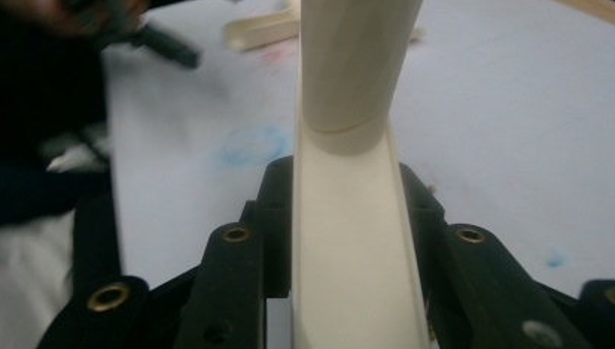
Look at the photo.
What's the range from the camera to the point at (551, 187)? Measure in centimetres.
21.2 cm
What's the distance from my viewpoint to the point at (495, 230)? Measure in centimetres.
19.5 cm
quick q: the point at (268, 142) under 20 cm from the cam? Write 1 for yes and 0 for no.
0
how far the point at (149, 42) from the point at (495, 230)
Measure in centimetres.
25.9 cm
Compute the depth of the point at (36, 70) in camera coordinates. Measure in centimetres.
32.3 cm
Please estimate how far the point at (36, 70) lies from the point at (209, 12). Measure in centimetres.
19.7 cm
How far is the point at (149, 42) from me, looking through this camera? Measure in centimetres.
22.5 cm
